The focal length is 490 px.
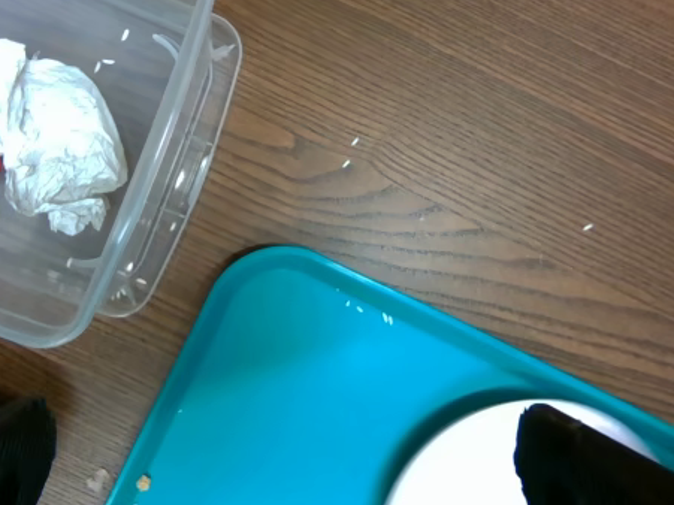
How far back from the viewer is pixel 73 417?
0.288 m

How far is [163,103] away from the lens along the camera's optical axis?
0.614ft

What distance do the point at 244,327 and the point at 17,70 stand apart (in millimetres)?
189

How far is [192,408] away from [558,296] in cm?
24.6

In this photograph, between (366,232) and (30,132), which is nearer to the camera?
(30,132)

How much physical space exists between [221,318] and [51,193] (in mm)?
120

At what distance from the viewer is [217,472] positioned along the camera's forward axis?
299mm

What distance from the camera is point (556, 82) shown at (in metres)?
0.326

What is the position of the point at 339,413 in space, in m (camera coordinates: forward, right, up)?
(0.310, 0.001, -0.102)

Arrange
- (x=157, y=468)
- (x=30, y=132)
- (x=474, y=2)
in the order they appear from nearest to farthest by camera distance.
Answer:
(x=30, y=132)
(x=157, y=468)
(x=474, y=2)

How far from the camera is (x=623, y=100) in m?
0.334

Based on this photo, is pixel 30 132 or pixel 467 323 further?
pixel 467 323

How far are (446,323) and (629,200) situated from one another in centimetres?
14.8

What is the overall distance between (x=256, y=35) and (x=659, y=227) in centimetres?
29.1

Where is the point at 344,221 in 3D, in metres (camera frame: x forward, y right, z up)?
(0.308, 0.004, 0.019)

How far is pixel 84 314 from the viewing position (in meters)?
0.189

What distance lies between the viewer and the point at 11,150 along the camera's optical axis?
0.229 meters

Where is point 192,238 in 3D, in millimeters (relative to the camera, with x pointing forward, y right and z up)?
(294, -90, 9)

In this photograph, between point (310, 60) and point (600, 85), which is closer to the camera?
point (310, 60)

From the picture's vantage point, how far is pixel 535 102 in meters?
0.325

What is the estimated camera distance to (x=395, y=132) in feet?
1.022

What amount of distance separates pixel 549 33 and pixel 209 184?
237 millimetres

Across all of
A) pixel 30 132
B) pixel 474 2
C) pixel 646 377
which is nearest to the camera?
pixel 30 132
